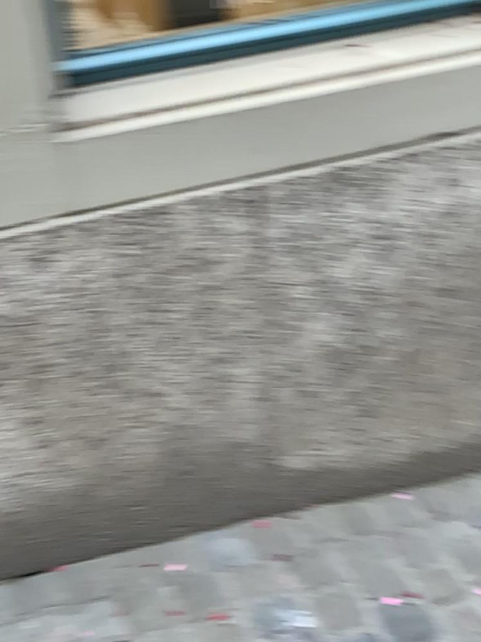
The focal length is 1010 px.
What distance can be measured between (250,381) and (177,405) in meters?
0.15

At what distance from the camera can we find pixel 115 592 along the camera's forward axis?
2006 millimetres

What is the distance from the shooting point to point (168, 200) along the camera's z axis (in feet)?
5.74

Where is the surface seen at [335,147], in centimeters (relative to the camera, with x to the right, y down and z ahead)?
(17, -31, 182)

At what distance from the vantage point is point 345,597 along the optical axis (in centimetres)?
202

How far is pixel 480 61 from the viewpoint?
184 cm

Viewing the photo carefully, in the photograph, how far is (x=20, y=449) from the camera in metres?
1.89

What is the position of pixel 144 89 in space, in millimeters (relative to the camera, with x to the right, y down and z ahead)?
(-165, -396, 1709)

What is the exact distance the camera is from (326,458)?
217cm

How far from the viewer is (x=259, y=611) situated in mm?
1990

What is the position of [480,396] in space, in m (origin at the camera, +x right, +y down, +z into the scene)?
(0.51, 0.16, 2.23)

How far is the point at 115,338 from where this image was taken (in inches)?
72.6

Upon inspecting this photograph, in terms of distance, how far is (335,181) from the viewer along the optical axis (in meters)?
1.84
